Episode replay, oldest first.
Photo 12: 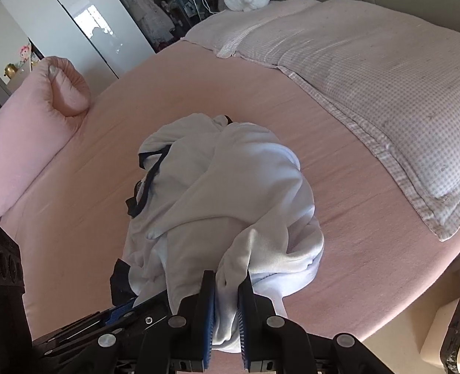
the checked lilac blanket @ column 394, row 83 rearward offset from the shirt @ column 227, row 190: 0.039 m
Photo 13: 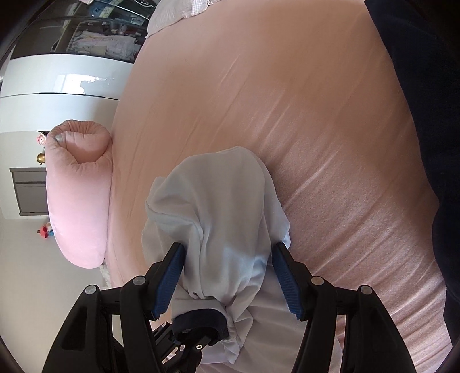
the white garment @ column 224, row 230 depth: 0.112 m
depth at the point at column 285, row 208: 0.127 m
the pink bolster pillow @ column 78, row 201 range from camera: 0.591 m
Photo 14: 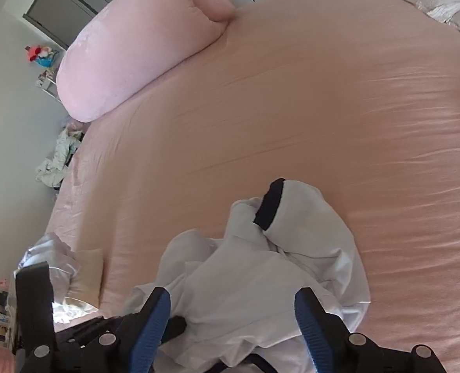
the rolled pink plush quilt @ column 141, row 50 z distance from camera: 0.720 m
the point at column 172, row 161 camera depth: 0.467 m
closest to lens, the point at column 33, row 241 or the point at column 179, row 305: the point at column 179, row 305
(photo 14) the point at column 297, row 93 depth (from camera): 0.383 m
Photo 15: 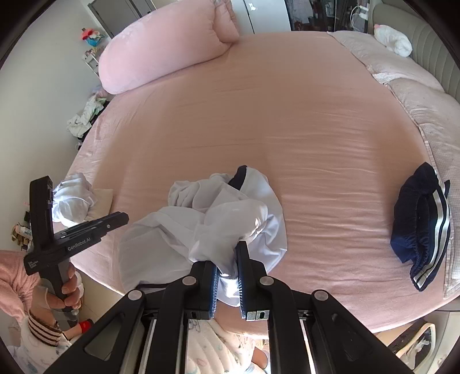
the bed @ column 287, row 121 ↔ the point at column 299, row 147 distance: 0.085 m
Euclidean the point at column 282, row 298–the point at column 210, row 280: 0.037 m
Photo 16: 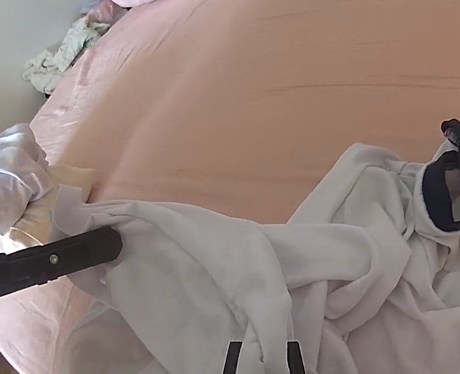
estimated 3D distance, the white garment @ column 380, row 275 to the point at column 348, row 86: 0.221 m
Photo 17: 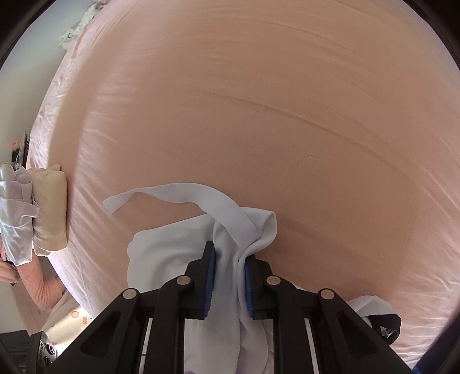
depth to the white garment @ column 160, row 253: 0.126 m
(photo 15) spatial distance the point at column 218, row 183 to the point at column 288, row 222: 0.127 m
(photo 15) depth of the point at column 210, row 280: 0.084 m
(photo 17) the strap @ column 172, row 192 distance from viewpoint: 0.136 m
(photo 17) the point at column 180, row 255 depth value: 0.122 m
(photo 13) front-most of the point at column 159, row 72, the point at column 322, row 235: the point at column 322, row 235
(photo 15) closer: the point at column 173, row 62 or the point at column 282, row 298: the point at column 282, row 298
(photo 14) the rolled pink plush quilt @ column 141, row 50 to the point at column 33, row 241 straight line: 1.749 m
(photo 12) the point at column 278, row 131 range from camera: 0.315 m
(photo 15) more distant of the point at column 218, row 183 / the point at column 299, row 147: the point at column 299, row 147
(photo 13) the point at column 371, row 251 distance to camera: 0.082 m
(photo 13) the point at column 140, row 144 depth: 0.366 m
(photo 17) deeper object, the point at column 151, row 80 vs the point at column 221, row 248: the point at column 151, row 80
